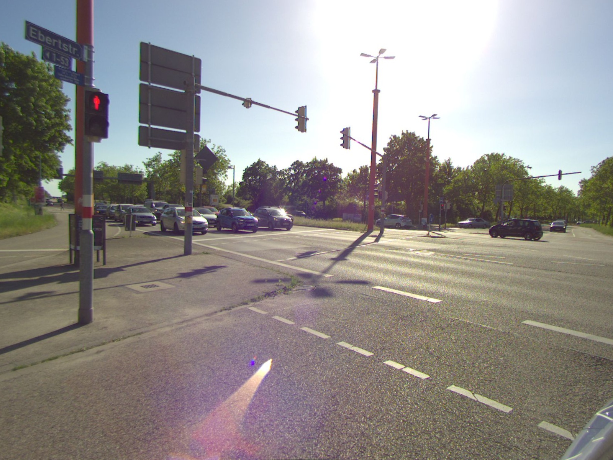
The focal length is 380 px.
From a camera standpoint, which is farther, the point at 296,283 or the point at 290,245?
the point at 290,245

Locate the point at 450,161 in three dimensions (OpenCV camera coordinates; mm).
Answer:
(27197, -12310, 71730)

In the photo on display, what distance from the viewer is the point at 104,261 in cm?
984

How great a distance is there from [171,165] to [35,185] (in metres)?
21.2

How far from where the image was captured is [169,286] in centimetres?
735

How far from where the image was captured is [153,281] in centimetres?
771

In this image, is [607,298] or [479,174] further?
[479,174]

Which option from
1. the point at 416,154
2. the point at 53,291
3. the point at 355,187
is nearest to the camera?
the point at 53,291

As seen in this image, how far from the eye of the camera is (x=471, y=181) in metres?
60.2

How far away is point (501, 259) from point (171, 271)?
10.6 metres

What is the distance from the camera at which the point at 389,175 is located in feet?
192

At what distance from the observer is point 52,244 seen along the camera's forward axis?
1449 centimetres

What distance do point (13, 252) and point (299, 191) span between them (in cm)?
6695

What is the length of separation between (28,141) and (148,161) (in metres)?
47.5

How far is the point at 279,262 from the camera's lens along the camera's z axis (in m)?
11.2

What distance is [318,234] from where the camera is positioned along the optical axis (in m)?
22.1

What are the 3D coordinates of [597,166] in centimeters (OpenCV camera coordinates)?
(4186, -873, 5504)

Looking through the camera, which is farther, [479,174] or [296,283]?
[479,174]

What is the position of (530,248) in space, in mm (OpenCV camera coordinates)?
(9844, 808, 16844)

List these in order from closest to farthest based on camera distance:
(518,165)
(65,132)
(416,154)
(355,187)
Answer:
(65,132)
(416,154)
(355,187)
(518,165)

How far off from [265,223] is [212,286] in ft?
65.3

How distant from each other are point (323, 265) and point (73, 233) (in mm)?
6553

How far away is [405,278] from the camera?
9.02 metres
